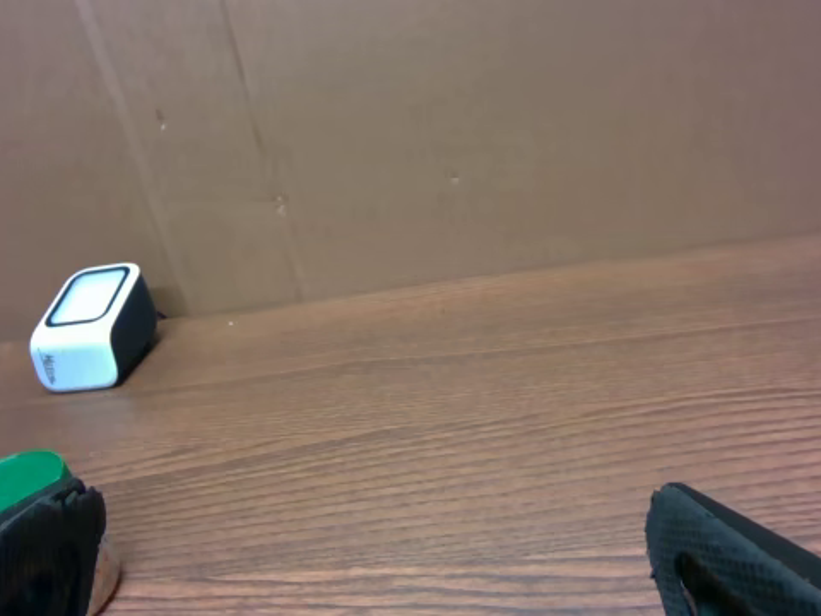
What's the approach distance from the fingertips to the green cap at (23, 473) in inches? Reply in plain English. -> Estimated 6.3 in.
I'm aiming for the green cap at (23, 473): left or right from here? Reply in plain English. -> Left, as far as I can tell.
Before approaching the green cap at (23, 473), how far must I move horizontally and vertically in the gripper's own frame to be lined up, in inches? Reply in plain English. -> It's 7.8 in to the left and 5.4 in down.
